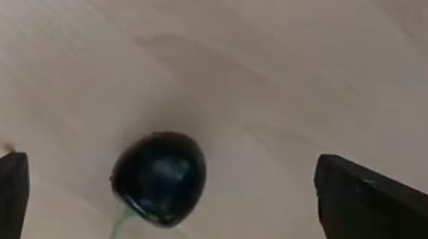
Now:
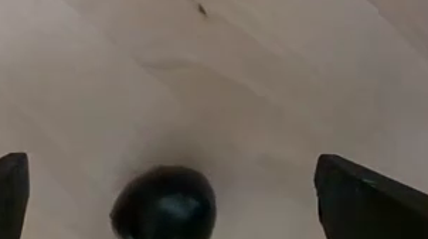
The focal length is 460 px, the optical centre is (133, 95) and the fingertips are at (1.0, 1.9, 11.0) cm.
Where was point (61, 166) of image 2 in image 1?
[65, 137]
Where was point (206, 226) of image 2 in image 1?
[197, 186]
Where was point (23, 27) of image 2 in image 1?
[28, 10]
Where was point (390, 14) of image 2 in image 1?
out of view
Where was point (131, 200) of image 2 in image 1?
[128, 163]
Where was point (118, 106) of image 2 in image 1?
[115, 80]
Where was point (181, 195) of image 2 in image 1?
[174, 158]
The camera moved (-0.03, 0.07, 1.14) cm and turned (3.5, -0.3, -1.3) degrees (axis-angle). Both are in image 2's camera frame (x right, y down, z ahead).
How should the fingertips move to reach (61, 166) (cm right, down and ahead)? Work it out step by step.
Same point in image 1: (65, 137)
Lens distortion: small
Corrected for the turn = (65, 137) rotated by (-3.5, 0.3, 1.3) degrees = (66, 164)
Parallax in x = 66 − 61 = 5 px, too small to triangulate
Depth by eye ≈ 12.1 cm
Right of the camera = (x − centre x) × depth / focal length = (61 − 133) × 12.1 / 460 = -1.9 cm
Down from the camera = (y − centre y) × depth / focal length = (166 − 95) × 12.1 / 460 = 1.9 cm
Offset = (right, down, depth) − fingertips = (-1.9, 1.9, 12.1) − (1.0, 1.9, 11.0) = (-2.9, 0.0, 1.1) cm
Is that point where the fingertips would close? maybe
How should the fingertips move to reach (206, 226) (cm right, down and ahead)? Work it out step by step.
Same point in image 1: (197, 186)
Lens distortion: small
Corrected for the turn = (197, 186) rotated by (-3.5, 0.3, 1.3) degrees = (198, 217)
Parallax in y = 217 − 226 = -9 px, too small to triangulate
Depth by eye ≈ 10.7 cm
Right of the camera = (x − centre x) × depth / focal length = (206 − 133) × 10.7 / 460 = 1.7 cm
Down from the camera = (y − centre y) × depth / focal length = (226 − 95) × 10.7 / 460 = 3.0 cm
Offset = (right, down, depth) − fingertips = (1.7, 3.0, 10.7) − (1.0, 1.9, 11.0) = (0.7, 1.1, -0.3) cm
Is that point where the fingertips would close? maybe
